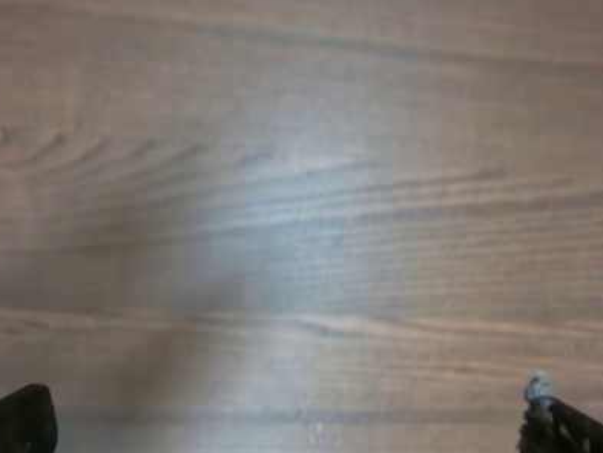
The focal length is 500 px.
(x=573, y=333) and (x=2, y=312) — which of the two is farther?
(x=573, y=333)

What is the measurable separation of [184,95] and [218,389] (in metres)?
0.214

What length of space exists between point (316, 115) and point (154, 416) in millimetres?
250

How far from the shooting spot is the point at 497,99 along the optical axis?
0.408m

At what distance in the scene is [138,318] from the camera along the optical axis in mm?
350

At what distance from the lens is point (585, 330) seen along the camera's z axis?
417 millimetres

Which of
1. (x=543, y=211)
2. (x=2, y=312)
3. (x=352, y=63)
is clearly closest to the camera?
(x=2, y=312)

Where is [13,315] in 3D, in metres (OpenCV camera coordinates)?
(-0.197, 0.061, 0.334)

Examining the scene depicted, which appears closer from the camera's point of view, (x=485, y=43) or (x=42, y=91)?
(x=42, y=91)

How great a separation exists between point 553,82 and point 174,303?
1.161ft

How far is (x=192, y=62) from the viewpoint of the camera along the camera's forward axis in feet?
1.194

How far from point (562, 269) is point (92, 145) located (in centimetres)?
38.1

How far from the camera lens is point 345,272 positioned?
0.380 meters

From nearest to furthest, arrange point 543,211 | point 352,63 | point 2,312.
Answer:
point 2,312 < point 352,63 < point 543,211

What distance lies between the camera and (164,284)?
0.354 metres

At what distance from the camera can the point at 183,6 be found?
0.364m

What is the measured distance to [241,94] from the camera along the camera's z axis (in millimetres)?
370

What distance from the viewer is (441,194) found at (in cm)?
39.6

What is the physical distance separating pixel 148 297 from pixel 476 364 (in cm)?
26.1

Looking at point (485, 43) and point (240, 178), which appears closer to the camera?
point (240, 178)

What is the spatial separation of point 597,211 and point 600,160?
0.043 m

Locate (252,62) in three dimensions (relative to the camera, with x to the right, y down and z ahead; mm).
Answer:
(-37, -122, 372)

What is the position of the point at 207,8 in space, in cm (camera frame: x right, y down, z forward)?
(-6.9, -16.0, 36.7)
